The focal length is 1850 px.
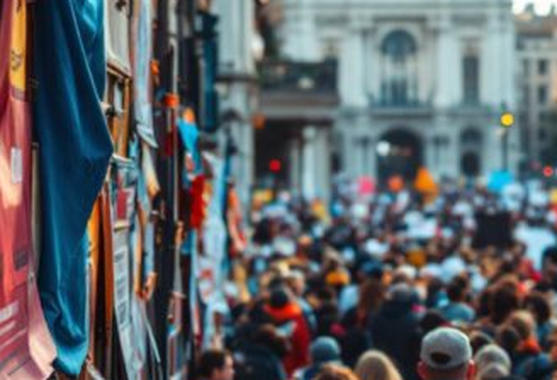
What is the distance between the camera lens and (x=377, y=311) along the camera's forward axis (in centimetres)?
1408

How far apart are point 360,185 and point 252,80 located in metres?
25.1

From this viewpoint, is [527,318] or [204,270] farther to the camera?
[204,270]

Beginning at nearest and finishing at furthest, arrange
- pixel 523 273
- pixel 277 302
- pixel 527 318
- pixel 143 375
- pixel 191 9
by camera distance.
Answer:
1. pixel 143 375
2. pixel 527 318
3. pixel 277 302
4. pixel 191 9
5. pixel 523 273

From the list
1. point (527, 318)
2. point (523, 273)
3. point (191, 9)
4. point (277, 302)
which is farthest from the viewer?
point (523, 273)

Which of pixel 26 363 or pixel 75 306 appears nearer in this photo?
pixel 26 363

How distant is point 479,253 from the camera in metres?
28.3

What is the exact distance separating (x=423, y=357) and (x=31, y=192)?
1.79m

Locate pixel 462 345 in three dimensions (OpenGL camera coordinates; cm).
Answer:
(66, -56, -667)

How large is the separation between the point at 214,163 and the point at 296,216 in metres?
30.9

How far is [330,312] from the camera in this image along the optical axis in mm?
16017

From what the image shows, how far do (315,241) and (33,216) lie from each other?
99.5ft

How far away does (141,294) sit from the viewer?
9.47 m

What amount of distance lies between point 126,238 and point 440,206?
5300 cm

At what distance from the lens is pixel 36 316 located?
17.7ft

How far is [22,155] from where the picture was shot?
17.3 ft

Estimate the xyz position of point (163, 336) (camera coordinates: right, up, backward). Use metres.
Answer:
(-0.72, -0.93, -11.66)

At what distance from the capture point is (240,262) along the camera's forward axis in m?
26.6

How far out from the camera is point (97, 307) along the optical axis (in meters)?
7.39

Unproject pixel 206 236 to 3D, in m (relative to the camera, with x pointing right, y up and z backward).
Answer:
(-0.64, -0.41, -16.43)

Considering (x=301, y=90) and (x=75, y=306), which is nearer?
(x=75, y=306)

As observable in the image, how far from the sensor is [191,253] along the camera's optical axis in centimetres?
1397

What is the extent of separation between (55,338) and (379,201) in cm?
6636
